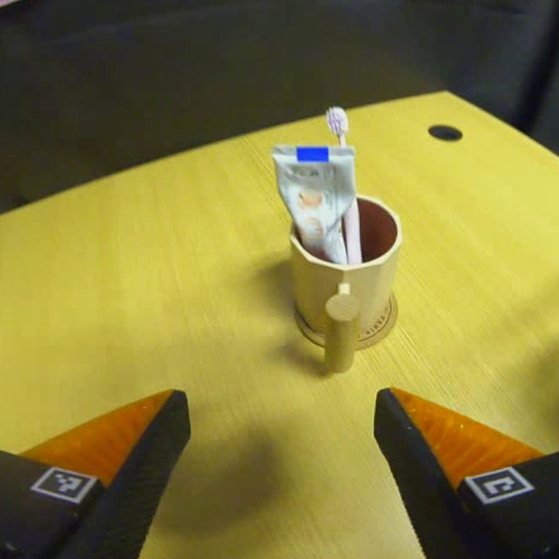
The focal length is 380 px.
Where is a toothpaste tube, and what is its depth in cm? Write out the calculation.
Pixel: (314, 168)
Edges: (285, 204), (353, 204)
Span in pixels = 353 − 285 = 68 px
Physical span ≈ 3.9 cm
Depth = focal length × physical span ÷ span in pixels = 380 × 3.9 ÷ 68 = 21.8 cm
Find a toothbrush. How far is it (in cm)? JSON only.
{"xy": [350, 248], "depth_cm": 23.6}
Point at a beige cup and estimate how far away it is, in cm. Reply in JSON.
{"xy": [340, 315], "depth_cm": 20.8}
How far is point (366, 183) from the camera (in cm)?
45.8
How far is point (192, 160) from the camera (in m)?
0.517
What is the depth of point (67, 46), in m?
0.304
